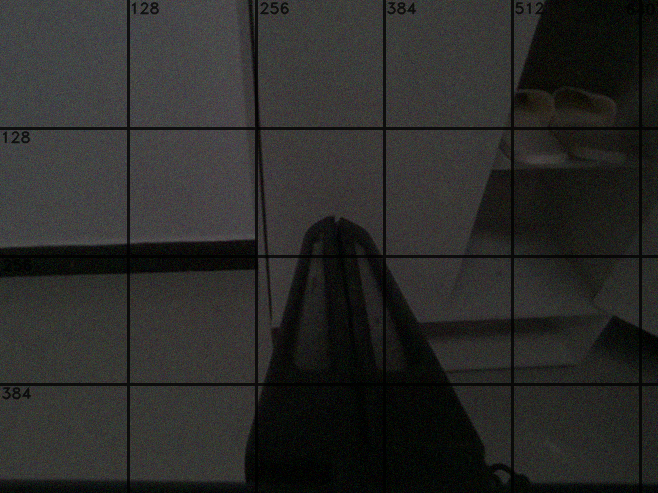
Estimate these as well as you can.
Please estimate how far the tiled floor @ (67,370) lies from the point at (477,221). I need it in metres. 0.691 m.
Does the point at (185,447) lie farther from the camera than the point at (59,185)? No.
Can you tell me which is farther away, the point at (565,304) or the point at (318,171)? The point at (565,304).
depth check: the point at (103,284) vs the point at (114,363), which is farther The point at (103,284).
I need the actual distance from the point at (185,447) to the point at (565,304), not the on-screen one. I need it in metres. 0.550 m.
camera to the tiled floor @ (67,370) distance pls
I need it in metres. 0.663 m.
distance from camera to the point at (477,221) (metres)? 0.760 m.
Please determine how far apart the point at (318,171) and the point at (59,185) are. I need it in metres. 0.496 m.
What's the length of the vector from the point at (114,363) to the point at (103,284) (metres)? 0.176 m.
